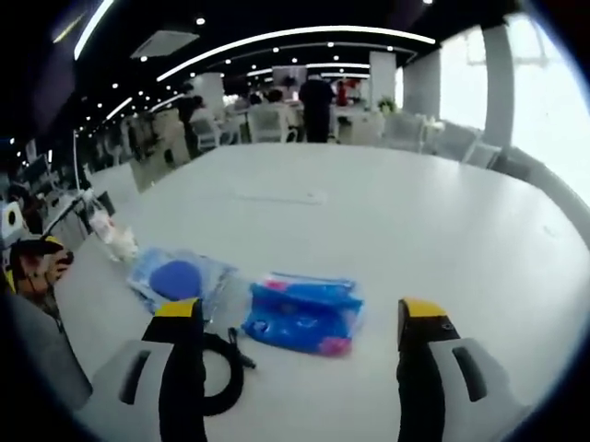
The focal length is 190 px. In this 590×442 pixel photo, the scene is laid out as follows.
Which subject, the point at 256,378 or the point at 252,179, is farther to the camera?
the point at 252,179

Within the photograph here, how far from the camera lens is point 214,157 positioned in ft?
3.067

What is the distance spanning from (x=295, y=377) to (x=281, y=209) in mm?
344

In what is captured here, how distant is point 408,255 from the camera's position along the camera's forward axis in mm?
296

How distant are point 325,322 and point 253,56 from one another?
6.181 metres

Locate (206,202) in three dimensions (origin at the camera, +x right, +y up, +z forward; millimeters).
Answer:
(-258, 42, 502)

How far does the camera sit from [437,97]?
110.98 inches

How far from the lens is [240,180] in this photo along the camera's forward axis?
2.009 feet

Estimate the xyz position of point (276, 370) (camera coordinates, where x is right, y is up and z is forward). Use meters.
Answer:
(-0.025, -0.169, 0.166)

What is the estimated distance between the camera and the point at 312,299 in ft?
0.689

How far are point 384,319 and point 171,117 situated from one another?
5.806 m

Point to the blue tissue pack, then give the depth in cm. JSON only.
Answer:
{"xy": [304, 313], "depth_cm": 21.2}

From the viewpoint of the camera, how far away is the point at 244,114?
326.8 centimetres

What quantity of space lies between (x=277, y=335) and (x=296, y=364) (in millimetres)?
42

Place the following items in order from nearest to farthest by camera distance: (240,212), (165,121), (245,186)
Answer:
(240,212), (245,186), (165,121)

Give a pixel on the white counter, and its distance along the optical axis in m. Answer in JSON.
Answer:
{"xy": [387, 212], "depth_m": 0.409}

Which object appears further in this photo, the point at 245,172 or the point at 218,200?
the point at 245,172

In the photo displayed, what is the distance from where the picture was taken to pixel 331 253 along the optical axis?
1.046 feet

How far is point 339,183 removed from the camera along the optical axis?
21.35 inches
